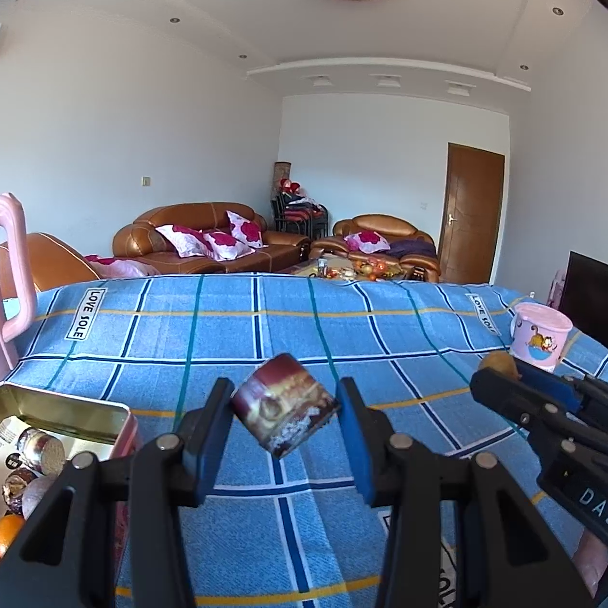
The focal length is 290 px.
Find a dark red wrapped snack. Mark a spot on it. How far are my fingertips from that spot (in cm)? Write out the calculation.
Where the fingertips would meet: at (284, 388), depth ≈ 13.1 cm
Dark red wrapped snack: at (284, 418), depth ≈ 9.5 cm
Ahead = object depth − fingertip depth = 9.5 − 13.1 = -3.6 cm
Right of the fingertips ≈ 0.0 cm
Down from the fingertips ≈ 0.1 cm
Distance = √(ahead² + right² + down²) = √((-3.6)² + 0.0² + 0.1²) = 3.6 cm
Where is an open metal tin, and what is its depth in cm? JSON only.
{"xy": [67, 407], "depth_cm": 17.2}
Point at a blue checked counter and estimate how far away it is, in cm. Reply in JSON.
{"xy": [293, 329], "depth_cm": 36.1}
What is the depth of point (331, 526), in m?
0.144
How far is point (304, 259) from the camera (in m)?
3.448
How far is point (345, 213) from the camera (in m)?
4.132
